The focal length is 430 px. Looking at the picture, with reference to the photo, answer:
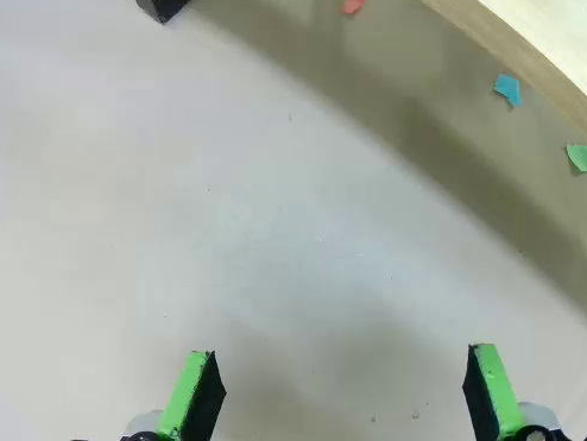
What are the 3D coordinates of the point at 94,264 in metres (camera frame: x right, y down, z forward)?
(-0.121, 0.025, 0.239)

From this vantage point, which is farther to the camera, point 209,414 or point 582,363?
point 582,363

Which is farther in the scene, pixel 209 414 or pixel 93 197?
pixel 93 197

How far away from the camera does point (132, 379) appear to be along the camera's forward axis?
232mm

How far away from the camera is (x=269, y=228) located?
24.4 cm

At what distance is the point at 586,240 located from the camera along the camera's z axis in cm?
24.7

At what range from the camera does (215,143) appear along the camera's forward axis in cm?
24.9

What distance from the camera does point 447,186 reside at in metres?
0.249

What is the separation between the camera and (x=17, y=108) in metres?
0.251

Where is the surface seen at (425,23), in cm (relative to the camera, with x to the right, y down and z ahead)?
(8.8, -13.7, 26.4)

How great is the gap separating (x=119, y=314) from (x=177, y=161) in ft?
0.318

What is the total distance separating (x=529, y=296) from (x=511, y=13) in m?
0.201

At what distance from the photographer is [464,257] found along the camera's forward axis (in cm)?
24.4

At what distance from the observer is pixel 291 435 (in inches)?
9.04

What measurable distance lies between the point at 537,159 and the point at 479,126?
0.048 metres

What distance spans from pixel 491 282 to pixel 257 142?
0.544 ft

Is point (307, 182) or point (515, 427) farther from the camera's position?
point (307, 182)
